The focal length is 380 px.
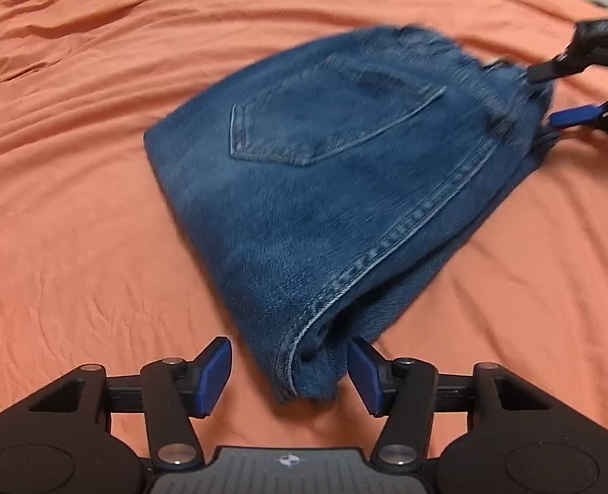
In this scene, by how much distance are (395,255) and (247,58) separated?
1.093 ft

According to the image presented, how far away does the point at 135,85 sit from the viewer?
383mm

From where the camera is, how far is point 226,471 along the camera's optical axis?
2.16 inches

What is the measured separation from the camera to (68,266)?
0.234 m

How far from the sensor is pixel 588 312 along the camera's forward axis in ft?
0.567

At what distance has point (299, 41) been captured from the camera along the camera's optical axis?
0.409 metres

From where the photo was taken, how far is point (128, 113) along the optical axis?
1.159 ft

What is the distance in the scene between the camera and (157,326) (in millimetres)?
196

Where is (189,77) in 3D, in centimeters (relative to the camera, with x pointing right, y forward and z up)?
(-12.8, 38.1, 19.5)

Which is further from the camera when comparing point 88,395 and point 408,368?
point 408,368

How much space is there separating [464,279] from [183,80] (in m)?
0.356

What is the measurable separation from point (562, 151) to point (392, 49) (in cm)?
17.0

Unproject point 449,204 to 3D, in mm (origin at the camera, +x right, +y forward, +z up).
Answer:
(80, 193, 24)

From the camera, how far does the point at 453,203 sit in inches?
7.66

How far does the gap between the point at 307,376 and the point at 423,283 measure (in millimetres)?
88

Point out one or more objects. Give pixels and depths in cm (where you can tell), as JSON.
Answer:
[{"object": "jeans", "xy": [337, 171]}, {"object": "orange bedcover", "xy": [36, 221], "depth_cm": 26.9}]

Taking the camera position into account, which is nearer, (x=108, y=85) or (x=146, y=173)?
(x=146, y=173)

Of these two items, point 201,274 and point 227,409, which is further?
point 201,274
